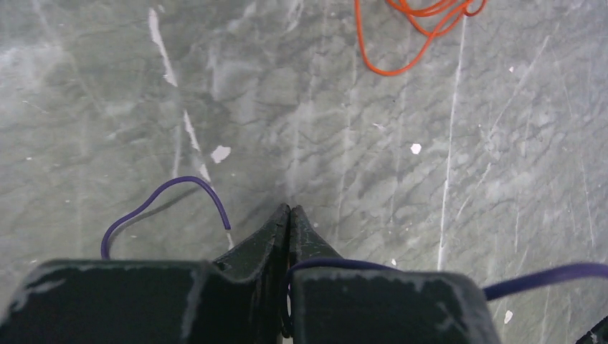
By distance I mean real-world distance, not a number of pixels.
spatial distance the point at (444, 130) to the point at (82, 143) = 18.7 cm
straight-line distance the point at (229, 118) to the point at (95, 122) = 5.2 cm
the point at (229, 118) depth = 13.9 cm
